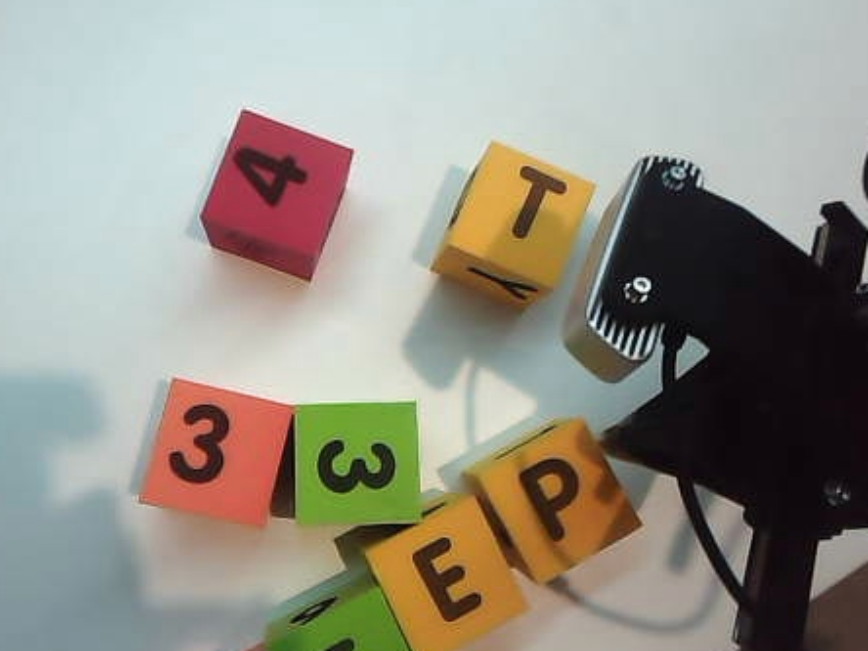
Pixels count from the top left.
If a cloth were dragged sideways across the view toward the left, which would be the final one it met, the red-orange block near (217, 454) or the green block near (356, 452)? Answer: The red-orange block.
Sliding the green block near (356, 452) toward the red-orange block near (217, 454)? Push it right or left, as the camera sees it? Answer: Left.
